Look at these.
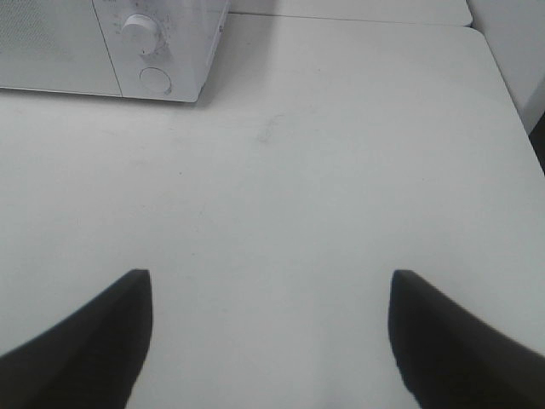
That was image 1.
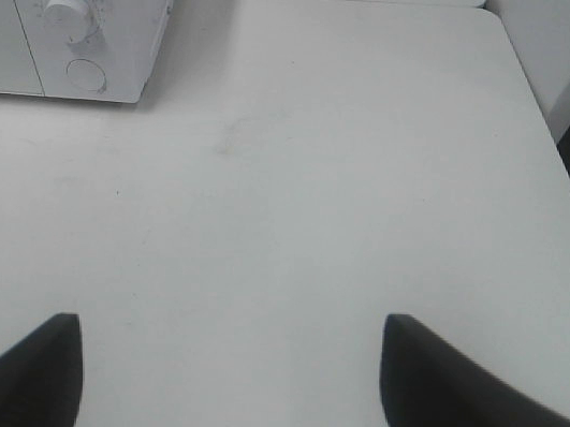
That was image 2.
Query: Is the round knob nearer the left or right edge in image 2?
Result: left
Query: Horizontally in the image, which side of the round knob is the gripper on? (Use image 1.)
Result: right
